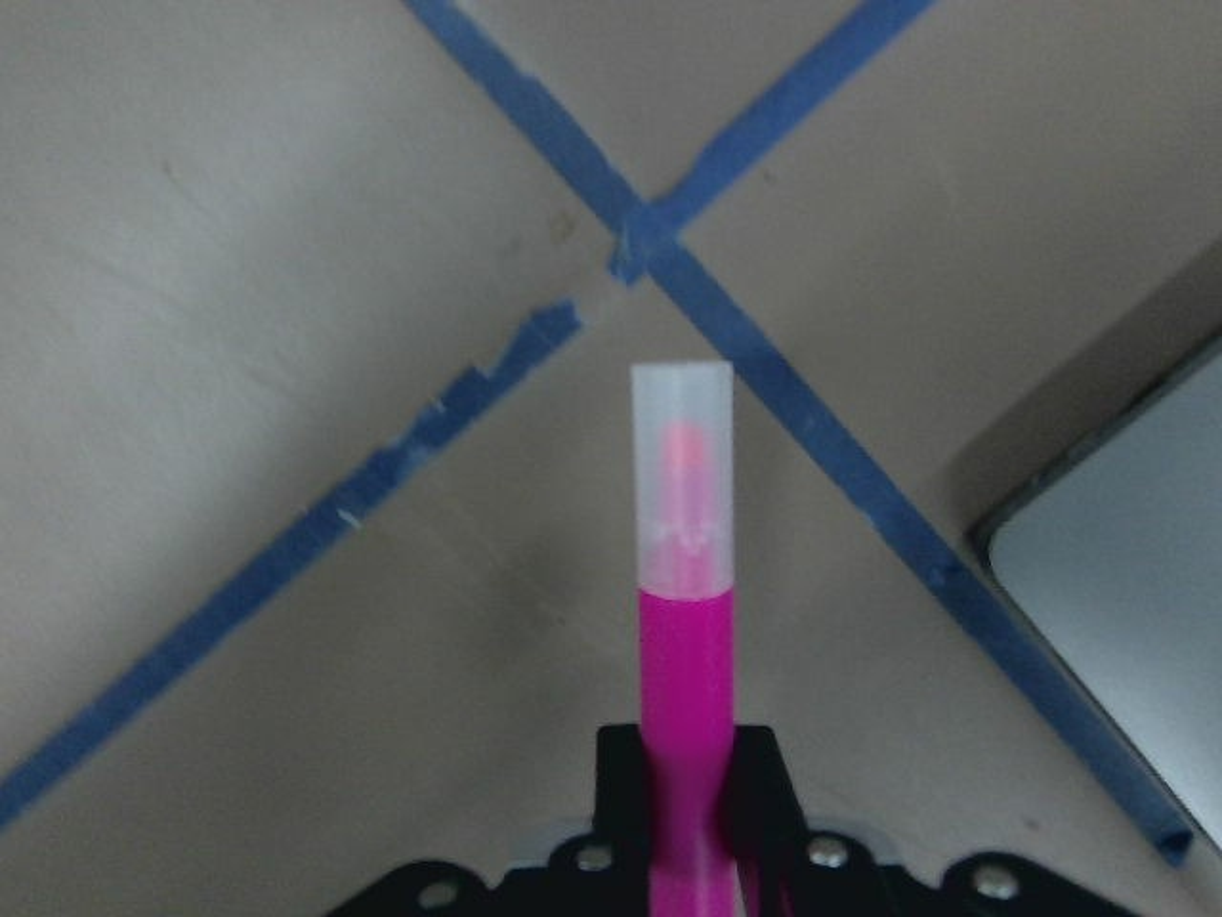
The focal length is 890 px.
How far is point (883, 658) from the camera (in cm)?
21.1
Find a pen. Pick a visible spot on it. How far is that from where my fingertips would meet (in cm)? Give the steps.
Where the fingertips would meet: at (684, 779), depth ≈ 16.0 cm
Pen: at (680, 400), depth ≈ 14.3 cm
Ahead = object depth − fingertip depth = 14.3 − 16.0 = -1.7 cm
Right of the fingertips ≈ -0.2 cm
Down from the fingertips ≈ -6.7 cm
Distance = √(ahead² + right² + down²) = √((-1.7)² + (-0.2)² + (-6.7)²) = 6.9 cm
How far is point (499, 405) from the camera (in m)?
0.198
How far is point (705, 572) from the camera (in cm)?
14.3
